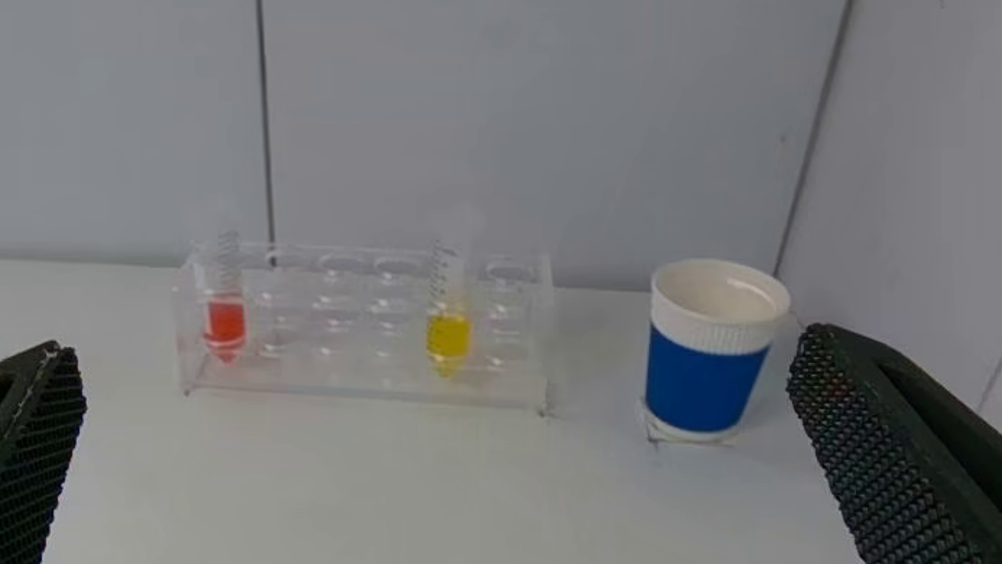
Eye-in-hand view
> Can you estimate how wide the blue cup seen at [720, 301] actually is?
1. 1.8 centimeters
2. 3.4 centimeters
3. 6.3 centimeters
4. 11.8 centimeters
3
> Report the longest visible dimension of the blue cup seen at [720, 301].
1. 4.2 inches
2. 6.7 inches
1
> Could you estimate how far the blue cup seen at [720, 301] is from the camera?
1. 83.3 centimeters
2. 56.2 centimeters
2
